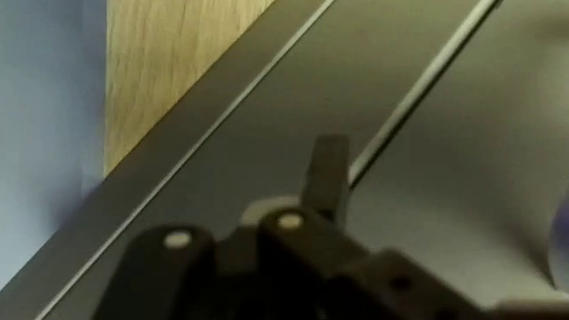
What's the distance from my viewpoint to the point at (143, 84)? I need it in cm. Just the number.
32.6
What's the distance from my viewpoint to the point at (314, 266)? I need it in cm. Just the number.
10.3
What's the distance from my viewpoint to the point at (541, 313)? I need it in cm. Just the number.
9.3
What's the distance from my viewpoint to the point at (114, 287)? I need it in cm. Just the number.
10.2
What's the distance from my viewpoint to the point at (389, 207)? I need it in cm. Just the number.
22.5
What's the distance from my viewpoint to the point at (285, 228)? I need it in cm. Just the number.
11.5
